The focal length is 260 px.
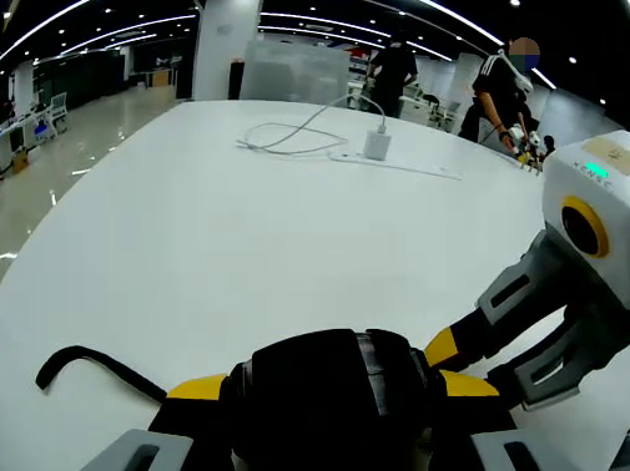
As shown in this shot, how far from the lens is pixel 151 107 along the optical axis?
11.793ft

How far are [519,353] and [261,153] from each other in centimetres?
45.7

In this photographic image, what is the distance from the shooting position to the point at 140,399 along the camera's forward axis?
112 millimetres

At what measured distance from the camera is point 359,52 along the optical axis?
5.050 metres

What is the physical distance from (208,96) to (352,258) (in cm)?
467.1

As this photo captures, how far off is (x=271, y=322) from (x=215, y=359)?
0.049m

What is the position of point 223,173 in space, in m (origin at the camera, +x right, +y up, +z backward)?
(-0.131, 0.089, -0.355)

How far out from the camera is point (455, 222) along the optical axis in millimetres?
346

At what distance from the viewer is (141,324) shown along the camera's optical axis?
155mm

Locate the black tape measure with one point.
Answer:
(328,432)

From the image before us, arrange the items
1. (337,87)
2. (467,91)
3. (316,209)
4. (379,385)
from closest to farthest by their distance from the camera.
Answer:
1. (379,385)
2. (316,209)
3. (337,87)
4. (467,91)

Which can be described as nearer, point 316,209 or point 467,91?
point 316,209

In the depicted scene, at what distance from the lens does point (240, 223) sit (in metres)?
0.267

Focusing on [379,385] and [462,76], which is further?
[462,76]

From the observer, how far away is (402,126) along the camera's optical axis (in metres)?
0.899

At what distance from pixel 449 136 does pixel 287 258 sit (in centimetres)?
110.3

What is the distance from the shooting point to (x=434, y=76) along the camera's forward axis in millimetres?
5146

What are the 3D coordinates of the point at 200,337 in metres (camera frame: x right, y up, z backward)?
(-0.080, -0.067, -0.159)

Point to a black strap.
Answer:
(74,353)
